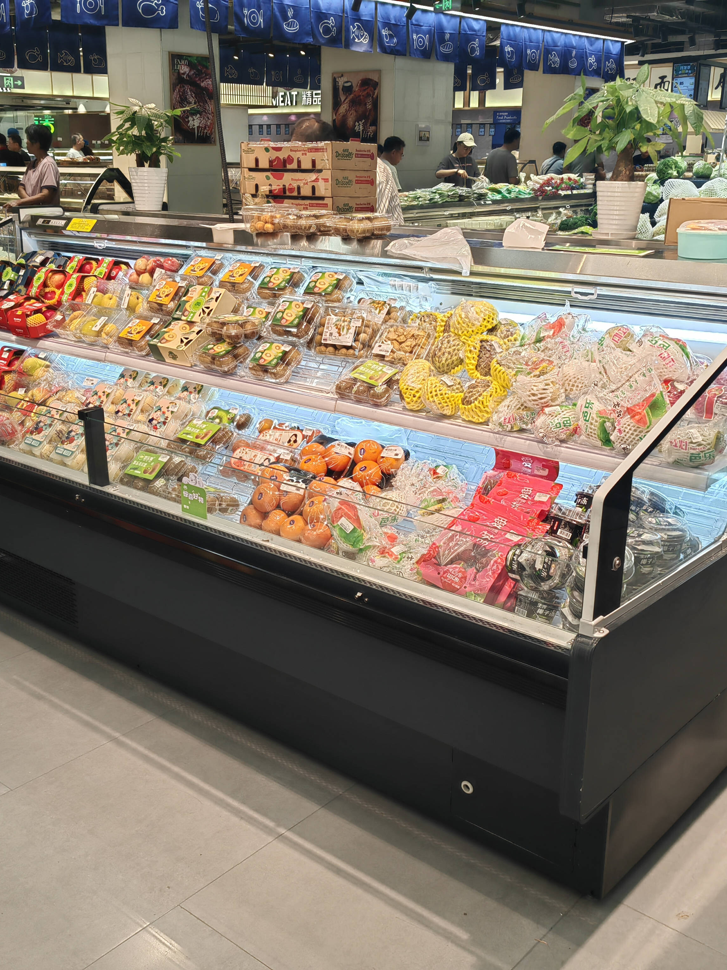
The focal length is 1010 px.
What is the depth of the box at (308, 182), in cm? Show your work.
Opposite edges: (240, 182), (375, 184)
Physical size ≈ 49.8 cm
Apparent size = √((375 - 240)² + (184 - 182)²) = 135 px
Depth = focal length · physical size / apparent size = 1010 · 49.8 / 135 = 372.6 cm
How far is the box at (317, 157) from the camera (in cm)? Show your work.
Opposite edges: (241, 155), (376, 155)
Physical size ≈ 49.5 cm
Apparent size = 376 - 241 = 135 px
Depth = focal length · physical size / apparent size = 1010 · 49.5 / 135 = 370.3 cm
